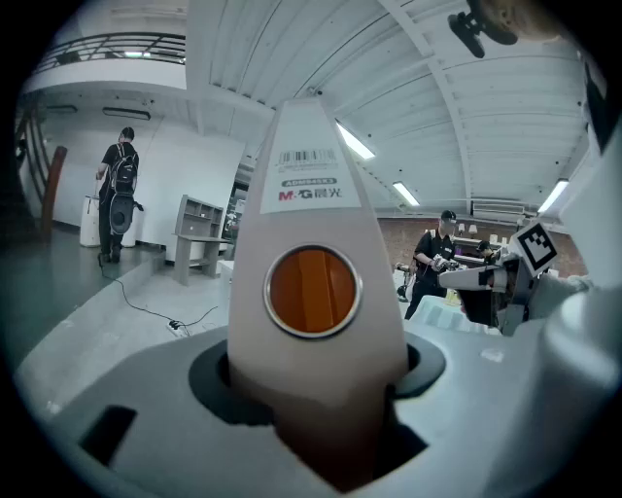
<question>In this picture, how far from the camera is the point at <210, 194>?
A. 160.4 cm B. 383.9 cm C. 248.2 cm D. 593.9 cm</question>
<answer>C</answer>
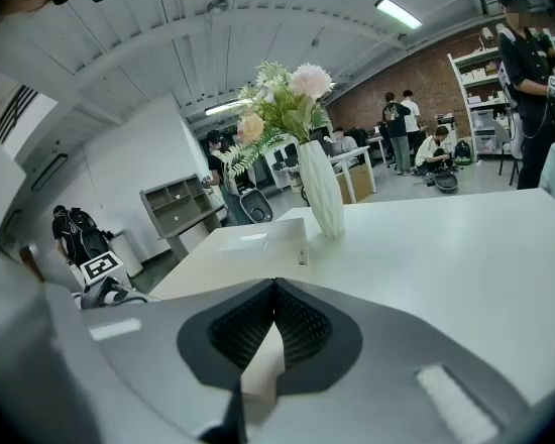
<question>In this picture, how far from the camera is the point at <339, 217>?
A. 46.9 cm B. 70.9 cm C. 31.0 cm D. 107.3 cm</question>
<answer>C</answer>
